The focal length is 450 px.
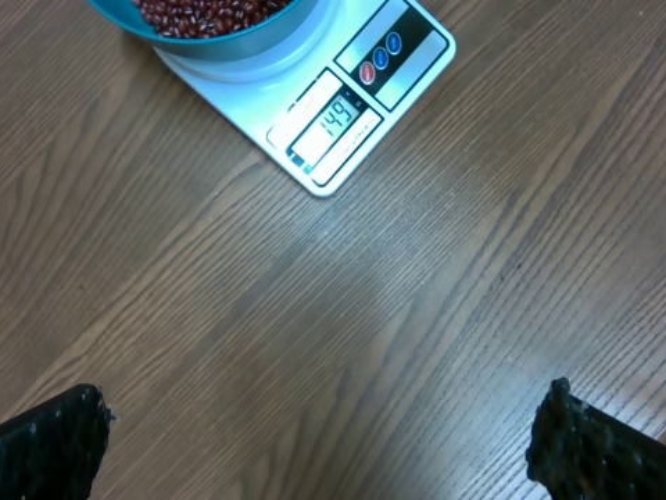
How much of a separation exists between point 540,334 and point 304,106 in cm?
23.7

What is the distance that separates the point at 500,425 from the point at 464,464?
0.126 feet

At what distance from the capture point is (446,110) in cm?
33.9

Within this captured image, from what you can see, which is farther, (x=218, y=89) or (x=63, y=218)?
(x=63, y=218)

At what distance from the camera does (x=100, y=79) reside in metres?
0.348

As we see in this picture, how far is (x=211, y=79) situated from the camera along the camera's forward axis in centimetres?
31.9

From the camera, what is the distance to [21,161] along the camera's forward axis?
346 millimetres

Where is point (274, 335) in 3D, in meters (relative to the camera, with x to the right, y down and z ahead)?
(-0.044, 0.063, 0.334)

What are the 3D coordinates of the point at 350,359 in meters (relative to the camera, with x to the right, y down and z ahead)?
(0.013, 0.080, 0.332)

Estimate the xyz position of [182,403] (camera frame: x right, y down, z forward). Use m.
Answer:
(-0.112, 0.114, 0.333)

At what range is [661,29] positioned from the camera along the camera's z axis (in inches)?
13.26

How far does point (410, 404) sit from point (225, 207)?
7.87 inches

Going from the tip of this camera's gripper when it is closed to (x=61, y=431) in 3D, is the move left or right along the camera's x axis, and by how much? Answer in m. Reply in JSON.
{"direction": "left", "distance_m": 0.046}

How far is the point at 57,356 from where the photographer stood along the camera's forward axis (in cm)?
33.8

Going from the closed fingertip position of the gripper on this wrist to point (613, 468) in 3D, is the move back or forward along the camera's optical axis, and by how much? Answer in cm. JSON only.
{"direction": "back", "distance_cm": 2.4}

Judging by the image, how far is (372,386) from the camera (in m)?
0.330

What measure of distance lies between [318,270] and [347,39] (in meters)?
0.167

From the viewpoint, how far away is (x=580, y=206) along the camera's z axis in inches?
13.09

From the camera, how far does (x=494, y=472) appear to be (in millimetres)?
325

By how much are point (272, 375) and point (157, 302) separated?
0.338ft

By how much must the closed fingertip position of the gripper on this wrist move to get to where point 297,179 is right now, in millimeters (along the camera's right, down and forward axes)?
(-23, -84, 227)

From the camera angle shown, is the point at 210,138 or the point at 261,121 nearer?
the point at 261,121

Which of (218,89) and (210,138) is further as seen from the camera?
(210,138)

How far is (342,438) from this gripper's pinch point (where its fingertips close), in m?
0.256

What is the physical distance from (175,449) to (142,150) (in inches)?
8.93
